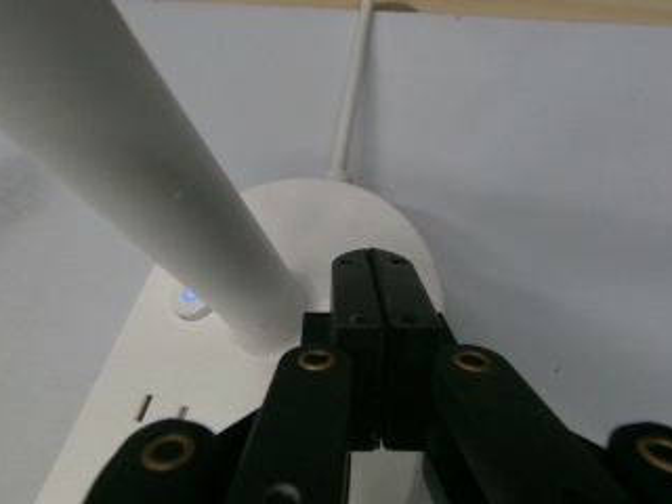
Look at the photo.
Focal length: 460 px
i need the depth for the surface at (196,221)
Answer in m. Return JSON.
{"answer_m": 0.079}
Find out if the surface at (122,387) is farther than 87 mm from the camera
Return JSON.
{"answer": true}
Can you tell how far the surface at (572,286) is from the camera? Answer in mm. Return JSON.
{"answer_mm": 149}
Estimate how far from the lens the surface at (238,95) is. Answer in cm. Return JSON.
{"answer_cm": 22.6}
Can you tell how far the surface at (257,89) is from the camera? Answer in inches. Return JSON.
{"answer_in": 8.9}
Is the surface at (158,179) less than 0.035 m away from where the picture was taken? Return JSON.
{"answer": false}
